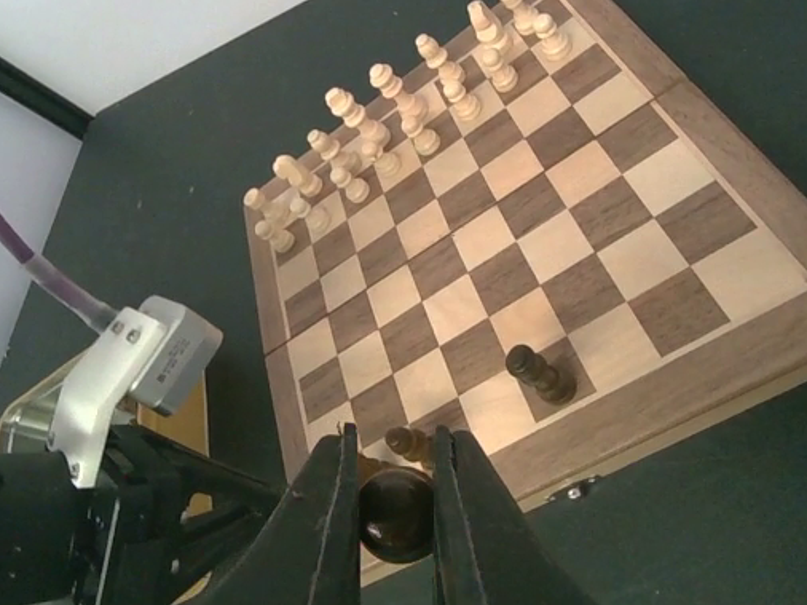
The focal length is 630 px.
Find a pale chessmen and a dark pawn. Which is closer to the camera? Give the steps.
Pale chessmen: at (554, 42), depth ≈ 35.5 cm
Dark pawn: at (554, 385), depth ≈ 26.6 cm
Comparison: 26.6 < 35.5
Answer: dark pawn
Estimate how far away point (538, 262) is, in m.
0.313
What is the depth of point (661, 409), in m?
0.252
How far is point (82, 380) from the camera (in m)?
0.257
